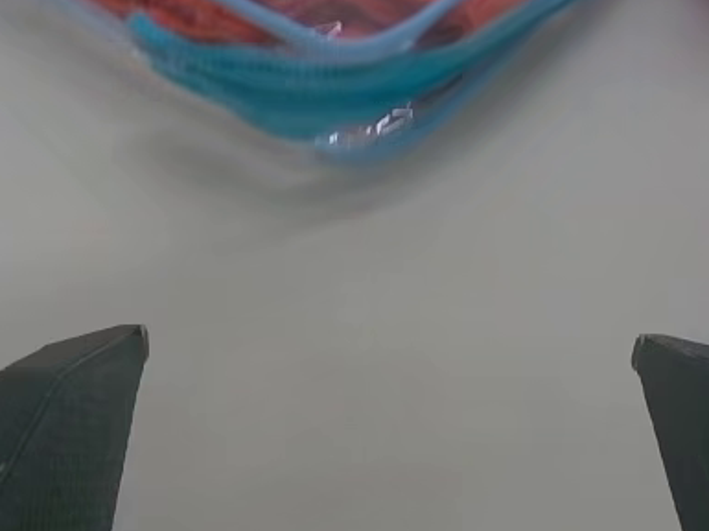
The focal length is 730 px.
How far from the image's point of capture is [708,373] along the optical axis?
84 millimetres

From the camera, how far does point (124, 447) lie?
0.295 ft

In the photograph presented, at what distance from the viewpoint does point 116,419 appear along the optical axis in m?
0.088

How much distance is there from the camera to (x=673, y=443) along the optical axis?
3.57 inches

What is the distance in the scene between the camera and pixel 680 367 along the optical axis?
9.1 cm

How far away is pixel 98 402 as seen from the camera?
0.266 feet

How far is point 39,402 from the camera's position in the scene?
68 millimetres
